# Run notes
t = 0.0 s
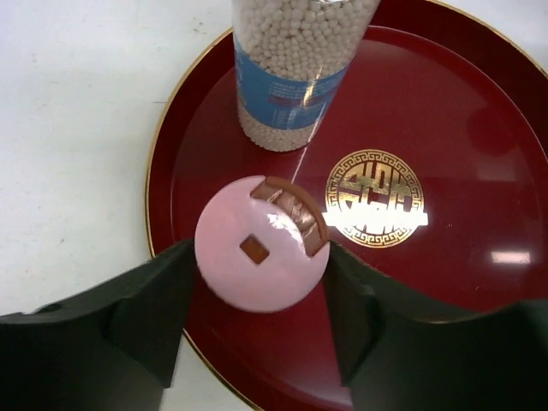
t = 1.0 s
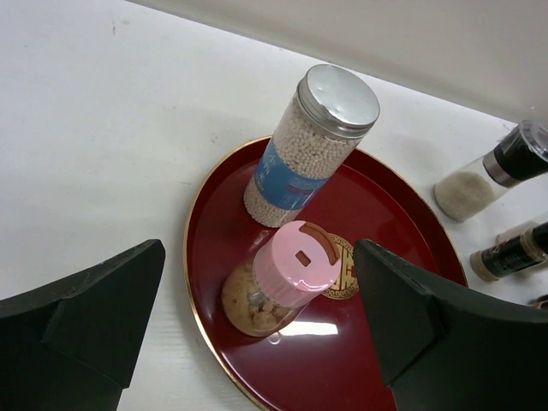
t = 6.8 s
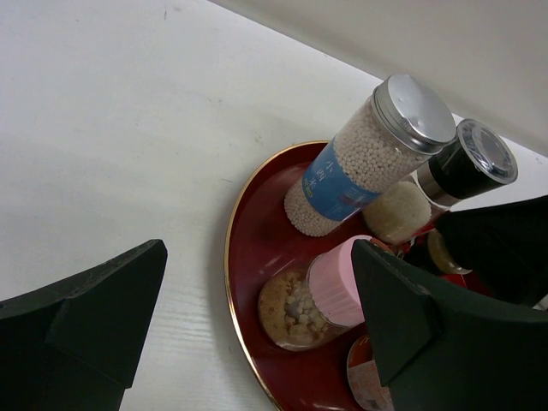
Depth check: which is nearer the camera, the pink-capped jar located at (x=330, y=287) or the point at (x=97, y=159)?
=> the pink-capped jar located at (x=330, y=287)
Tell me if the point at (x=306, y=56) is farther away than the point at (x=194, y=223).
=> yes
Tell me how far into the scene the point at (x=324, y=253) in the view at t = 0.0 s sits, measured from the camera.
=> 115 mm
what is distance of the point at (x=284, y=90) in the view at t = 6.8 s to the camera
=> 411 mm
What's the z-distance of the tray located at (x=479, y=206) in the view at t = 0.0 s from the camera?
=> 237 mm
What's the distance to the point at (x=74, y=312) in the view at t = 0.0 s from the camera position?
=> 70 mm
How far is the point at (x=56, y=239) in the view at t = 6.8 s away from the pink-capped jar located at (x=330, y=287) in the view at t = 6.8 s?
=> 191 mm
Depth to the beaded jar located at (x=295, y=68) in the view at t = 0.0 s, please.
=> 138 mm
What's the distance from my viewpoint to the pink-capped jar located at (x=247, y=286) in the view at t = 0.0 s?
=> 110 mm
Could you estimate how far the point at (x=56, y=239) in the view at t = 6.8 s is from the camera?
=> 234 mm
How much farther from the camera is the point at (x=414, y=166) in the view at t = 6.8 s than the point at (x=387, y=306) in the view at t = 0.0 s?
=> 150 mm
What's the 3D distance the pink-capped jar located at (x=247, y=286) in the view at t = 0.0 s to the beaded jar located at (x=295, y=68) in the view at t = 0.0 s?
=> 90 mm
